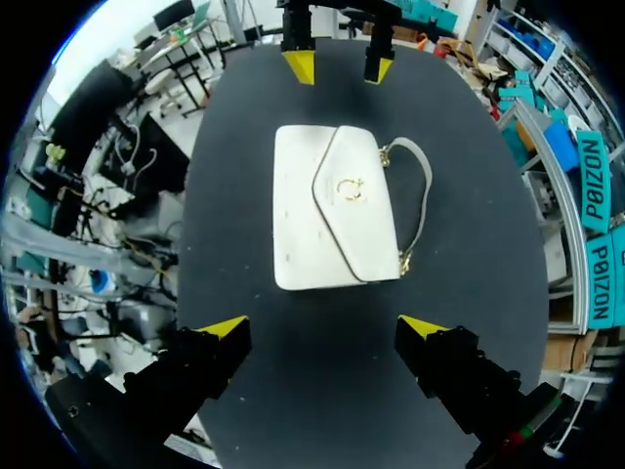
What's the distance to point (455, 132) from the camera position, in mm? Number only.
310

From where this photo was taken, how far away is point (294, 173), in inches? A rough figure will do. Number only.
9

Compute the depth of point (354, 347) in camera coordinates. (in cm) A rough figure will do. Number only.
23

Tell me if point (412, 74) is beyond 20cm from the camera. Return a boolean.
true

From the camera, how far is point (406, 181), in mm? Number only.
280

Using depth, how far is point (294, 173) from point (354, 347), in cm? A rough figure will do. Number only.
22

